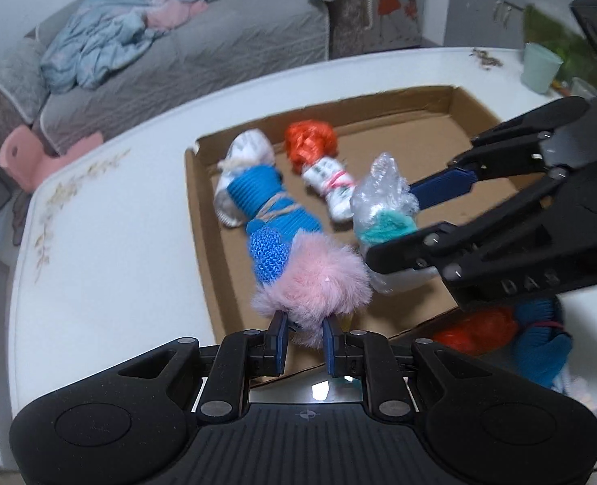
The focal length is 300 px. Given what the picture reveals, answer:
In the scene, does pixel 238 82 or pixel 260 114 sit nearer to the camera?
pixel 260 114

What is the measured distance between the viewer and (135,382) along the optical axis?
2.47 inches

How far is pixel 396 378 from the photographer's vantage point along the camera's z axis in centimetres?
7.0

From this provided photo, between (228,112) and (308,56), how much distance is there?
2.571 feet

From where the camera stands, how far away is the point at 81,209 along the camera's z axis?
0.955 feet

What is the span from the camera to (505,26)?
75.1cm

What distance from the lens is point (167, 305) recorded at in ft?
0.714

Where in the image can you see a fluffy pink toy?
(312, 287)

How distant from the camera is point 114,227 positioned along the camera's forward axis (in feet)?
0.878

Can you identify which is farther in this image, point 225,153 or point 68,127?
point 68,127

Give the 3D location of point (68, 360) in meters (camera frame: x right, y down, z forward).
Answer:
(-0.208, 0.104, 0.196)

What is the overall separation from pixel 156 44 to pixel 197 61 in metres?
0.177

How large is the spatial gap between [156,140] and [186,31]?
768 mm

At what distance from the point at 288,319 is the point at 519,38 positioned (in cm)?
134.1

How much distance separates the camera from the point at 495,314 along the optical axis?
6.12 inches

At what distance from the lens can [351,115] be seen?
0.281 metres

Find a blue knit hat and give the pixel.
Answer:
[270, 253]

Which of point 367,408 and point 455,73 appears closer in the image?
point 367,408

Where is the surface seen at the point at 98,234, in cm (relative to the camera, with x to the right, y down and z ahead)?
(-21.0, -1.0, 26.7)
